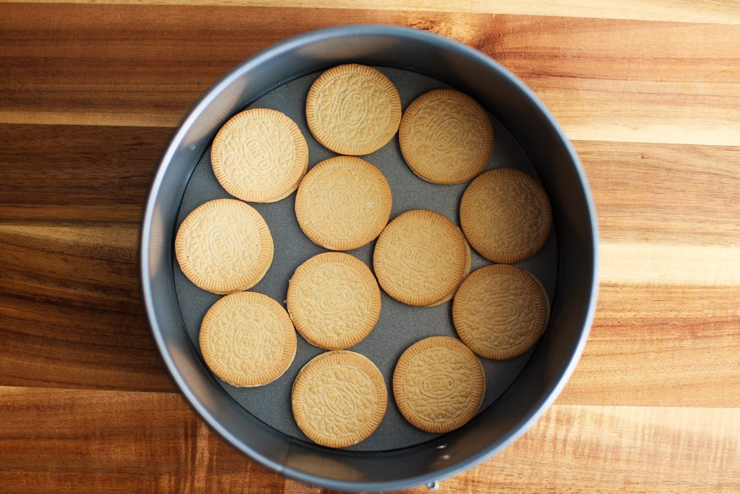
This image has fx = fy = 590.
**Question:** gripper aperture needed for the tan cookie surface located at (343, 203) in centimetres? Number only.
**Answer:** 4.6

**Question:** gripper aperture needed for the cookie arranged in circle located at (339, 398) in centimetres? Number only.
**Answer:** 4.6

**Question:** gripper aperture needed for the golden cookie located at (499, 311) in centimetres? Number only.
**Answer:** 4.6

